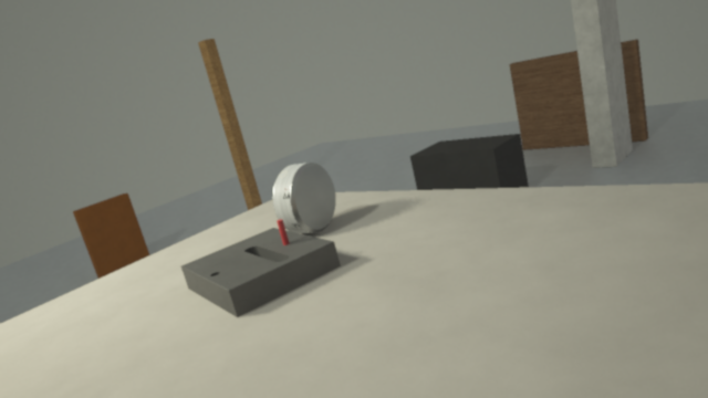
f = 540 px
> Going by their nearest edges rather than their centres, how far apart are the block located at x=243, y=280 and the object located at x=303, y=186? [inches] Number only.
0.5
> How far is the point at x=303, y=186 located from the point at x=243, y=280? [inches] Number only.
7.0
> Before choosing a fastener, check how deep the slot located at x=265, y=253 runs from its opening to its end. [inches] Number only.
0.5
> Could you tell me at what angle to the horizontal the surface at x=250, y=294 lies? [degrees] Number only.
90
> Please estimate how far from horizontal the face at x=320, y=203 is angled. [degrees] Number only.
90
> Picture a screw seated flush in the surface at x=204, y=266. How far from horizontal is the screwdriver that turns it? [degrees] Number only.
90
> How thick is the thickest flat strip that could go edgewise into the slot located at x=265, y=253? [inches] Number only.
0.6
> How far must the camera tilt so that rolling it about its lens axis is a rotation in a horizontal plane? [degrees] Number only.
76
